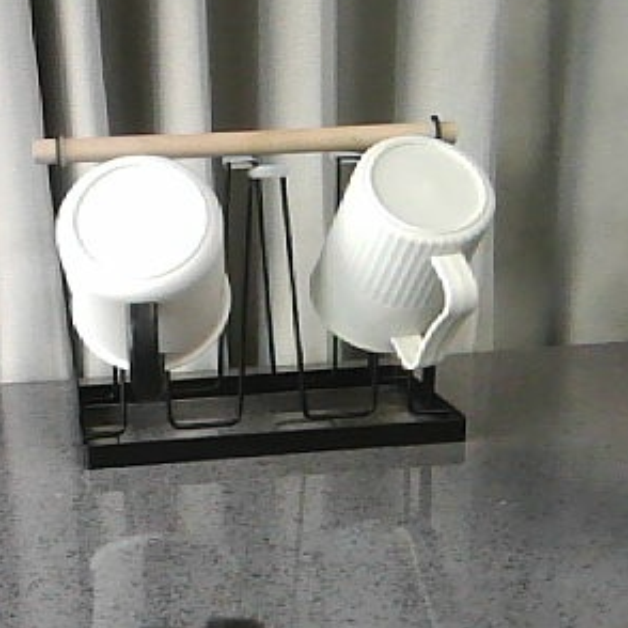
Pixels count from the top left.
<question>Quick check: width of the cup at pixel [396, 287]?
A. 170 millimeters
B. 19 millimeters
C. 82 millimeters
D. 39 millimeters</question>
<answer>C</answer>
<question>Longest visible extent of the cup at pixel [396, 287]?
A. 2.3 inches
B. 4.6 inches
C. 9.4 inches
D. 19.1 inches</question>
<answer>B</answer>
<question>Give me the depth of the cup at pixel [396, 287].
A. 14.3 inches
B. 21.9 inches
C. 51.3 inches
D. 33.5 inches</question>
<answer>B</answer>
